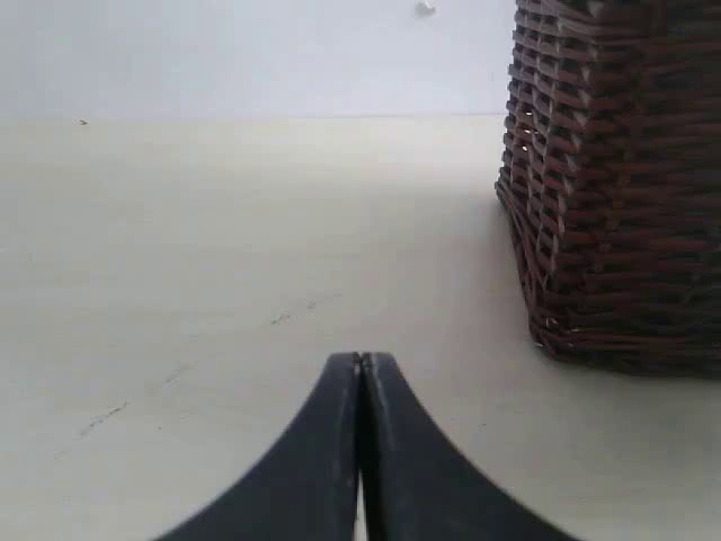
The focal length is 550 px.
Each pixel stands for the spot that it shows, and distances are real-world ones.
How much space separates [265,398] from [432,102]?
0.485m

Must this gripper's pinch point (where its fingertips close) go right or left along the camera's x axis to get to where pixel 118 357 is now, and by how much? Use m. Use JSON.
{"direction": "left", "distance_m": 0.131}

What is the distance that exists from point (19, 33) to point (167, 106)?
160 mm

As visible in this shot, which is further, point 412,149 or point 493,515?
point 412,149

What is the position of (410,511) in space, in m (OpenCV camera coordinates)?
(0.006, 0.030, 0.064)

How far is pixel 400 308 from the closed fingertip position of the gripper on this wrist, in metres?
0.217

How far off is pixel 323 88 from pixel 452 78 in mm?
151

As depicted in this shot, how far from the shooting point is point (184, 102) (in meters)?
0.644

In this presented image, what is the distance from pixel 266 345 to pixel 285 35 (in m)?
0.419

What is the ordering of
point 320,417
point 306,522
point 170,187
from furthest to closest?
point 170,187 → point 320,417 → point 306,522

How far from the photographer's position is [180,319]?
1.083ft

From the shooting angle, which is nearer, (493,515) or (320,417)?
(493,515)

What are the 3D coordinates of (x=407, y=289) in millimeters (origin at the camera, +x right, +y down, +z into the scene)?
(31, 28, 352)

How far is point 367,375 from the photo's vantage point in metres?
0.103

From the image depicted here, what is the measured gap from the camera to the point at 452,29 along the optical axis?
622 mm

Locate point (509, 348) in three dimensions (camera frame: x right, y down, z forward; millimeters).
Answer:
(82, 56, 303)

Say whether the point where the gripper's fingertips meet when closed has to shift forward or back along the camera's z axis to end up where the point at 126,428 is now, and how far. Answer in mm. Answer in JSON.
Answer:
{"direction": "forward", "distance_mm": 141}

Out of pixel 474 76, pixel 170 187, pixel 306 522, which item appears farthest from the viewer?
pixel 474 76

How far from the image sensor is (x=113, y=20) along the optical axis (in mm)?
590

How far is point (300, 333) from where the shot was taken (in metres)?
0.318

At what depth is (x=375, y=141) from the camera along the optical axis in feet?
1.876

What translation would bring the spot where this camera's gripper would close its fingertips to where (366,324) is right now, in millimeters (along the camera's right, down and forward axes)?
(3, 14, 205)

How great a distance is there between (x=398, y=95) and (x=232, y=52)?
0.195m

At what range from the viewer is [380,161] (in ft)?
1.746

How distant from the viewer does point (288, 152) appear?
1.796 ft

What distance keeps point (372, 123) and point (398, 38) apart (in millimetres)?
103

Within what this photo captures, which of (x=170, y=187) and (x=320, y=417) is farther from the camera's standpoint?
(x=170, y=187)
